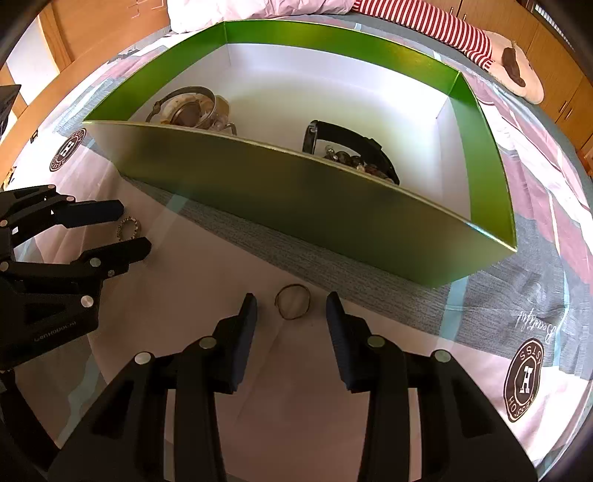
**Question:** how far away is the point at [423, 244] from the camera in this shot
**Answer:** 9.0cm

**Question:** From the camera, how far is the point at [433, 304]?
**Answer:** 12.4cm

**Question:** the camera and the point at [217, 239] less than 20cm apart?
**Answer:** yep

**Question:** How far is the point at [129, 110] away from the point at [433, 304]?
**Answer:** 28.0cm

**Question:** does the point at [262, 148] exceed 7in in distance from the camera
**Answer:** nope

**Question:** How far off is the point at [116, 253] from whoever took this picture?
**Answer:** 10.3cm

